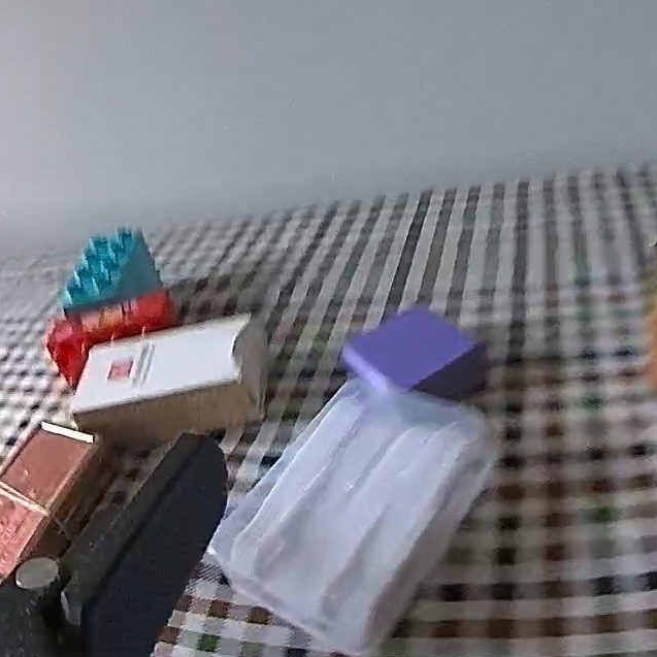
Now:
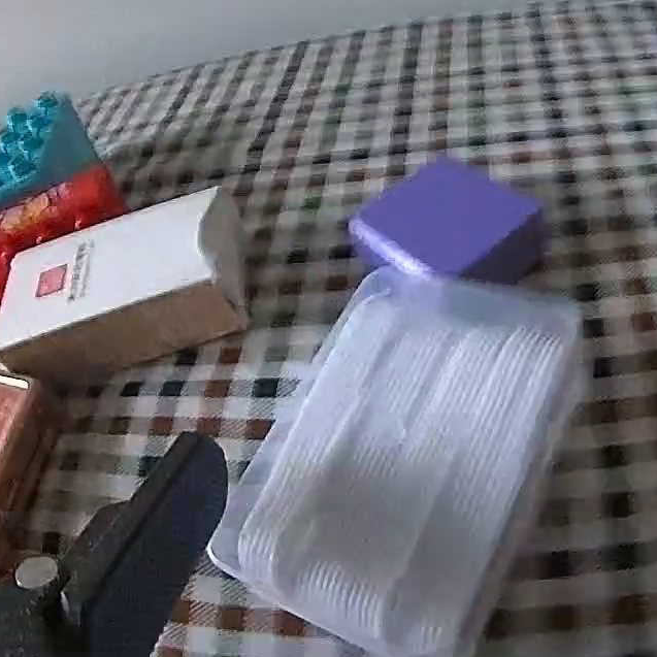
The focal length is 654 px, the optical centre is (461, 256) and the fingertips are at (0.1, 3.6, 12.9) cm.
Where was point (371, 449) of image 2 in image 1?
[328, 500]
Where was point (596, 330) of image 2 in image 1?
[513, 435]
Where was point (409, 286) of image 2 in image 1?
[373, 393]
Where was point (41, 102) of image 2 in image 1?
[120, 234]
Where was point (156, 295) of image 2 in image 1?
[196, 387]
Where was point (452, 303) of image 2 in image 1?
[401, 407]
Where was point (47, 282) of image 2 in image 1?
[117, 370]
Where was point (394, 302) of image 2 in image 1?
[360, 403]
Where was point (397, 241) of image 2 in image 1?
[371, 362]
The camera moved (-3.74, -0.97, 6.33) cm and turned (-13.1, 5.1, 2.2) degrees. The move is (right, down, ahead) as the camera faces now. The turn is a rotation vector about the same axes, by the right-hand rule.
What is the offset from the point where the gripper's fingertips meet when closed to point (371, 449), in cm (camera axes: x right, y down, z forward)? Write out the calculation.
Same point in image 1: (328, 500)
Lens distortion: too large to triangulate
Estimated depth ≈ 13.4 cm
Right of the camera ≈ -1.9 cm
Down from the camera ≈ 4.1 cm
Offset = (right, down, depth) - fingertips = (-1.9, 4.1, 13.4) - (0.1, 3.6, 12.9) = (-2.0, 0.5, 0.5) cm
Between the fingers? maybe
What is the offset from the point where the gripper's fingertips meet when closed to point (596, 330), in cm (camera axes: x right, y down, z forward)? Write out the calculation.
Same point in image 1: (513, 435)
Lens distortion: small
Without the rotation = (513, 435) rotated by (13.1, -5.1, -2.2) degrees = (457, 280)
Shift in x = 457 - 596 = -139 px
Pixels from centre = 457 - 461 = -4 px
Depth = (focal length × move right - pixels from centre × move ahead) / shift = (654 × (-3.74) - (-4) × 6.33) / (-139) = (-2445.96 - (-25.32)) / (-139) = -2420.64 / (-139) = 17.4 cm
Right of the camera = (x - centre x) × depth / focal length = (596 - 461) × 17.4 / 654 = 3.6 cm
Down from the camera = (y - centre y) × depth / focal length = (330 - 256) × 17.4 / 654 = 2.0 cm
Offset = (right, down, depth) - fingertips = (3.6, 2.0, 17.4) - (0.1, 3.6, 12.9) = (3.5, -1.6, 4.5) cm
Between the fingers? no
